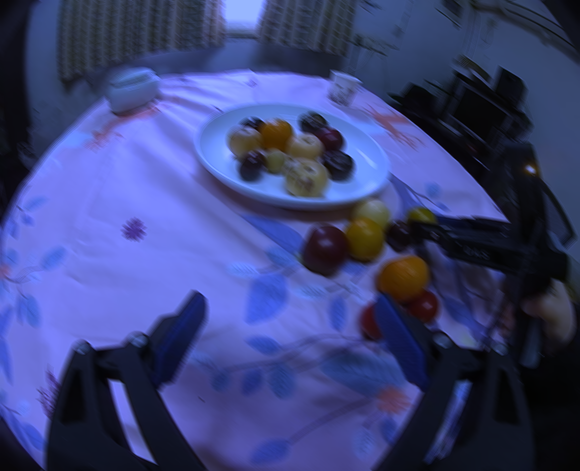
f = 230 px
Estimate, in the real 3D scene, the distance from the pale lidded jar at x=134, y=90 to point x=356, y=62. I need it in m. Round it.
1.18 m
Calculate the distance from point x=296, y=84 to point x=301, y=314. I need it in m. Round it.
0.63 m
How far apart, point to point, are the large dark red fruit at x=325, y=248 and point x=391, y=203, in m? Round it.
0.15 m
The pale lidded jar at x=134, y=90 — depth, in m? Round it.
0.33 m
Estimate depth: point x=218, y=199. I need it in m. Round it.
0.22 m
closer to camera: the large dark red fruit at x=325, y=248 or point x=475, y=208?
the large dark red fruit at x=325, y=248
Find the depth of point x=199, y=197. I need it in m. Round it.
0.22 m
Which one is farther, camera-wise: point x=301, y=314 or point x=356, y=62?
point x=356, y=62
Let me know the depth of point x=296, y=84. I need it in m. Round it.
0.55 m
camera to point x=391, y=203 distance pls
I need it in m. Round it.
0.27 m
